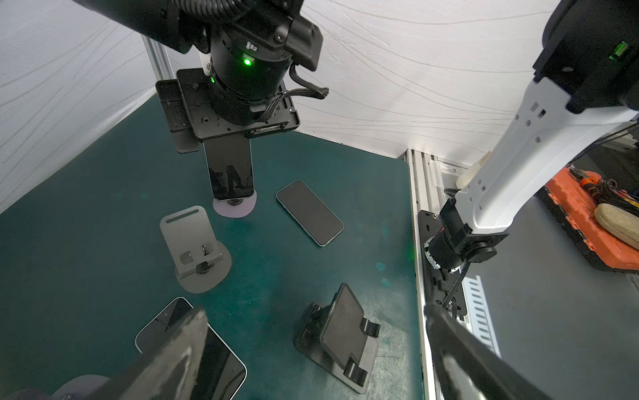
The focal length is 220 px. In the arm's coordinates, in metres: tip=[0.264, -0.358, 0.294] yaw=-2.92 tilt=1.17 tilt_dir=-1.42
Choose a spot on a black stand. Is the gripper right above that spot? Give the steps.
Black stand: pixel (335, 339)
Going straight down, the gripper lands at: (284, 370)
Gap right in the image ≈ 0.051 m
Gap up in the image ≈ 0.020 m
Image right, in the arm's axes = (cos(yaw), sin(yaw)) = (cos(-2.92), sin(-2.92)) = (-0.976, -0.220)
Image up, in the arm's axes = (-sin(yaw), cos(yaw)) = (0.220, -0.976)
Move = gap right × image right + gap up × image up = 0.051 × (-0.976, -0.220) + 0.020 × (0.220, -0.976) = (-0.045, -0.031) m
New position = tip + move = (0.264, -0.358) + (-0.045, -0.031) = (0.219, -0.389) m
Distance to move = √((-0.045)² + (-0.031)²) = 0.055 m
Lined up (within 0.02 m)? 0.055 ≥ 0.02, so no
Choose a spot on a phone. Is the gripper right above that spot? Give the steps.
Phone: pixel (307, 209)
Going straight down, the gripper lands at: (284, 370)
Gap right in the image ≈ 0.025 m
Gap up in the image ≈ 0.254 m
Image right, in the arm's axes = (cos(yaw), sin(yaw)) = (cos(-2.92), sin(-2.92)) = (-0.976, -0.220)
Image up, in the arm's axes = (-sin(yaw), cos(yaw)) = (0.220, -0.976)
Move = gap right × image right + gap up × image up = 0.025 × (-0.976, -0.220) + 0.254 × (0.220, -0.976) = (0.031, -0.253) m
New position = tip + move = (0.264, -0.358) + (0.031, -0.253) = (0.295, -0.611) m
Distance to move = √(0.031² + (-0.253)²) = 0.255 m
Lined up (within 0.02 m)? 0.255 ≥ 0.02, so no
